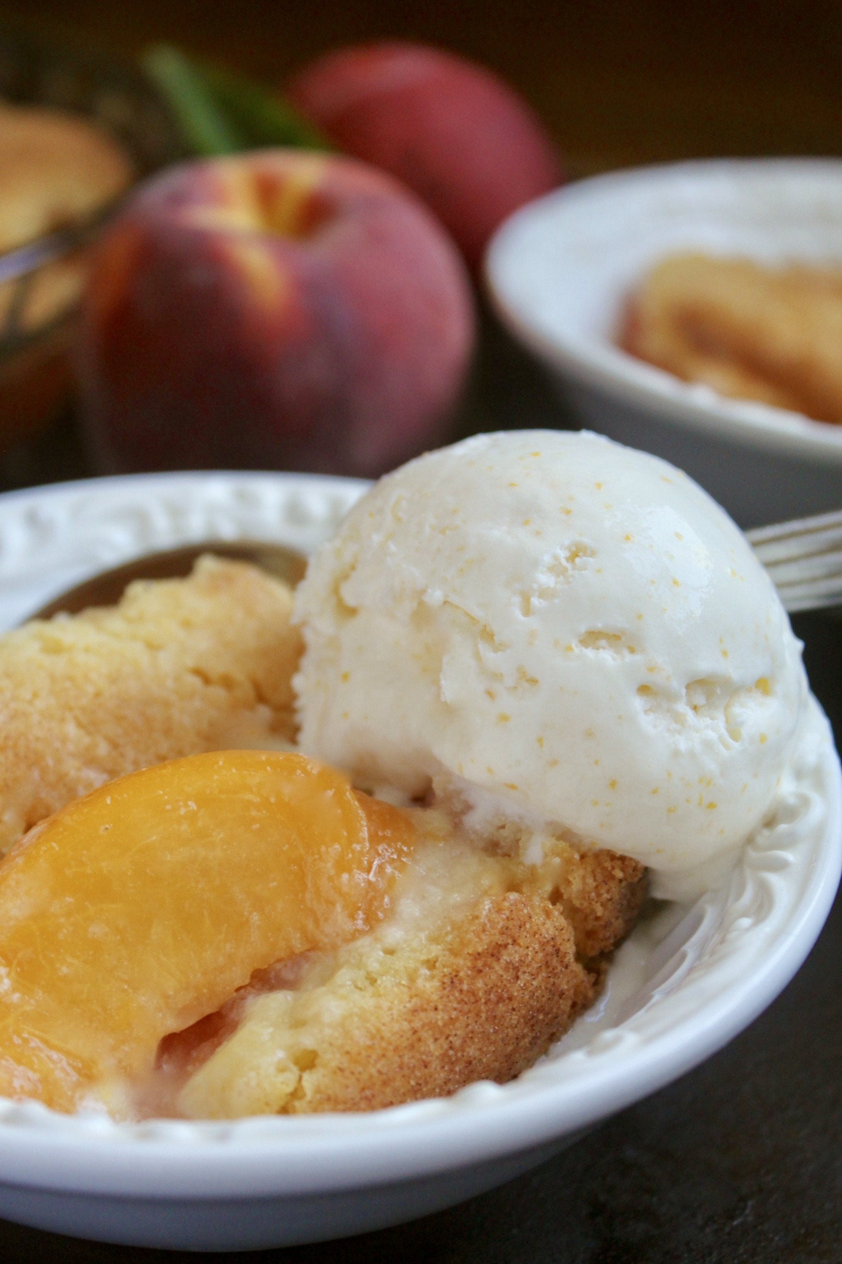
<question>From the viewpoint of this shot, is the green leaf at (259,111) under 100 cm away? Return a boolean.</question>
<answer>true</answer>
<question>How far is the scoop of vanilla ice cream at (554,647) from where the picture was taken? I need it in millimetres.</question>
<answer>233 mm</answer>
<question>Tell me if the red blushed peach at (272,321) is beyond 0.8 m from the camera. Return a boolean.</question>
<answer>false</answer>
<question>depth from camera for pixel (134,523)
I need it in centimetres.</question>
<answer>31.0 cm</answer>
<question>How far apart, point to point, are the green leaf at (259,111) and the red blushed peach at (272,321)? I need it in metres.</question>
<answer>0.098 m</answer>
